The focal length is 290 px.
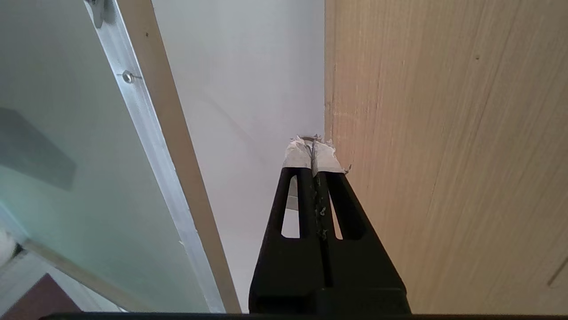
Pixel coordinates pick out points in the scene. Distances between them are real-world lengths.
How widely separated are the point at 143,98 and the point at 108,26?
0.044 metres

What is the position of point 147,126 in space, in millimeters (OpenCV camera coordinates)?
(-97, -24, 203)

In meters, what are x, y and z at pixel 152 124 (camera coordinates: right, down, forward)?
(-0.092, -0.025, 0.199)

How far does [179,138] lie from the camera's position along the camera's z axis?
21.5 centimetres

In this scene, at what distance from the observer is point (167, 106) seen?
200 millimetres

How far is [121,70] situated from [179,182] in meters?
0.089

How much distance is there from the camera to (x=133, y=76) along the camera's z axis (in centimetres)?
18.1

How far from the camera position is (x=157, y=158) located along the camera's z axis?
220mm

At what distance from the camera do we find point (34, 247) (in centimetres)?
64.3

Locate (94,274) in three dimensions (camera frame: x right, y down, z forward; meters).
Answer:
(-0.393, 0.235, 0.584)

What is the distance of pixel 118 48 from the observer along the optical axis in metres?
0.173

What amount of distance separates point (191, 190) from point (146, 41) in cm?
11.6

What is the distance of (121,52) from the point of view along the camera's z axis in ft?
0.570

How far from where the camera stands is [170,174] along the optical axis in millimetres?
223

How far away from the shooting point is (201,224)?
260 mm
